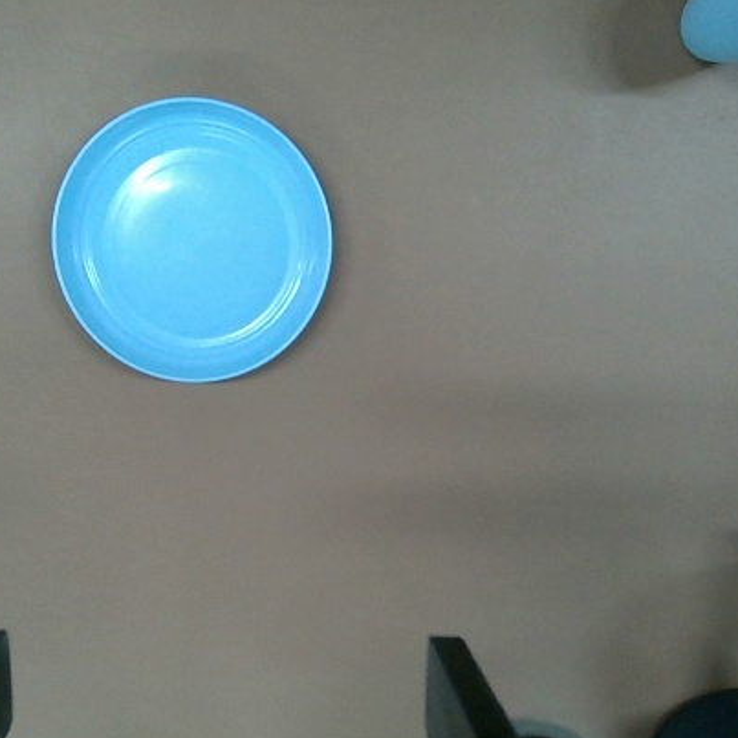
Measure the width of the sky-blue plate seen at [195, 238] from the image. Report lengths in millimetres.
201 mm

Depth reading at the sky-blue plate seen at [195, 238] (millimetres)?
521 mm

